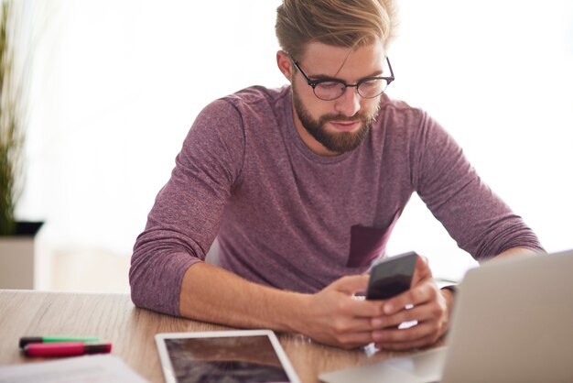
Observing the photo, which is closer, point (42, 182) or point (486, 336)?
point (486, 336)

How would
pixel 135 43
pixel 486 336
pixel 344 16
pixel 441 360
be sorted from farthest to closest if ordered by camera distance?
pixel 135 43 → pixel 344 16 → pixel 441 360 → pixel 486 336

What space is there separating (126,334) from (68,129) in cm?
211

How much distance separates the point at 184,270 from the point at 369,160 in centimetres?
61

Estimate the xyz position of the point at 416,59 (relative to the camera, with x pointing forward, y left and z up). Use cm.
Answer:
(300, -57, 59)

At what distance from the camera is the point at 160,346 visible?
100 centimetres

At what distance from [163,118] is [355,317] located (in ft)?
6.94

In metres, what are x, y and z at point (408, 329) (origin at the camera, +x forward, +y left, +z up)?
(1.06, -0.19, -0.22)

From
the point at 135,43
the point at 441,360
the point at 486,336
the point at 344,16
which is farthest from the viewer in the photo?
the point at 135,43

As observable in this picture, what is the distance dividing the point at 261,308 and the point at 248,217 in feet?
1.70

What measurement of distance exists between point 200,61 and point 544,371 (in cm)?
236

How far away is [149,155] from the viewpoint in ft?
9.96

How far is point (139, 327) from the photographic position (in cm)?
111

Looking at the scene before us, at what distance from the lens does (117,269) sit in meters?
3.18

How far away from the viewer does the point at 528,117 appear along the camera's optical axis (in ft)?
10.1

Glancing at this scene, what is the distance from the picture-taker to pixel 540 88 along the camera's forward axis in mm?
3045

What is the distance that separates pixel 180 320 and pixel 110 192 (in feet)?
6.59

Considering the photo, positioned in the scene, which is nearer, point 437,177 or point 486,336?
point 486,336

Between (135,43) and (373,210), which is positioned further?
(135,43)

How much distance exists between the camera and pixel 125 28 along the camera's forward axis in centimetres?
294

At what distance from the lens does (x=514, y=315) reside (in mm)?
812

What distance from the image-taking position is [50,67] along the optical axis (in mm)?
2938

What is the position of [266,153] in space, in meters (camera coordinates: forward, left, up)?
(1.59, 0.05, 0.09)
